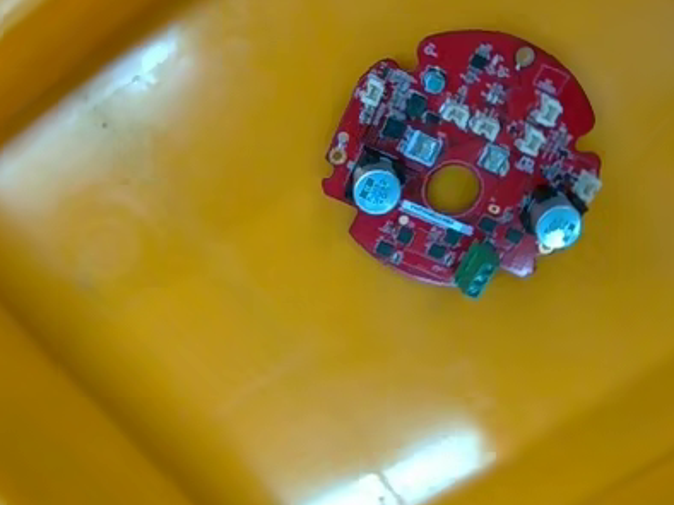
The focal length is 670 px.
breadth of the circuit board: 8.6 centimeters.
